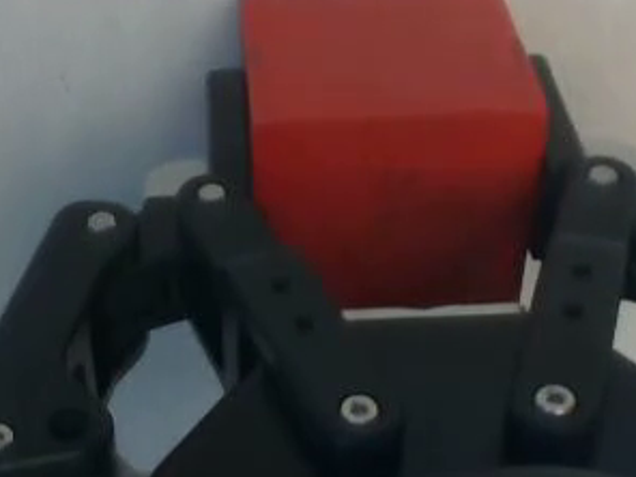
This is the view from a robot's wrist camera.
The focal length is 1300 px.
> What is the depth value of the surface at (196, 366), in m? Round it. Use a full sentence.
From the lens, the surface at (196, 366) is about 0.31 meters away.
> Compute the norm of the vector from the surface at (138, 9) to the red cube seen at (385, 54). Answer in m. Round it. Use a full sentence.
The distance separating the surface at (138, 9) and the red cube seen at (385, 54) is roughly 0.05 meters.
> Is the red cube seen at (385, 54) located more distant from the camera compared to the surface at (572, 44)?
no
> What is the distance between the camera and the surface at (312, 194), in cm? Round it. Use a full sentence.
From where the picture was taken, the surface at (312, 194) is about 22 centimeters away.
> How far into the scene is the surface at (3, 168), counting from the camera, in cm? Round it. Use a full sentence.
The z-distance from the camera to the surface at (3, 168) is 28 centimeters.
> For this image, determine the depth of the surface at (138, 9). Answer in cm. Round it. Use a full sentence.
The estimated depth of the surface at (138, 9) from the camera is 26 centimeters.
